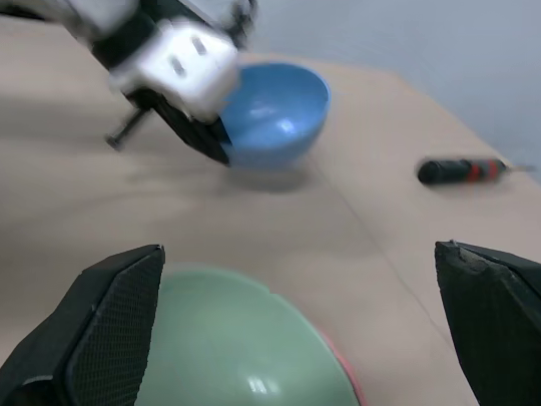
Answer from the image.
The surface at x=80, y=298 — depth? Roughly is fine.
The camera sees the surface at x=80, y=298 at a depth of 0.07 m.
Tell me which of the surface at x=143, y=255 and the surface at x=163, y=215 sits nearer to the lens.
Looking at the surface at x=143, y=255 and the surface at x=163, y=215, the camera sits closer to the surface at x=143, y=255.
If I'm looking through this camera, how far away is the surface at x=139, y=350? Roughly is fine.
From where the picture was taken, the surface at x=139, y=350 is about 0.08 m away.
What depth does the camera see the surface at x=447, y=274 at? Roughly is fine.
The surface at x=447, y=274 is at a depth of 0.09 m.
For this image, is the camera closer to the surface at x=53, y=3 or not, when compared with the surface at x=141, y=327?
No
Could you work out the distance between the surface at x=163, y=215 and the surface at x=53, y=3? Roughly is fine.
The segment joining the surface at x=163, y=215 and the surface at x=53, y=3 has a length of 0.16 m.
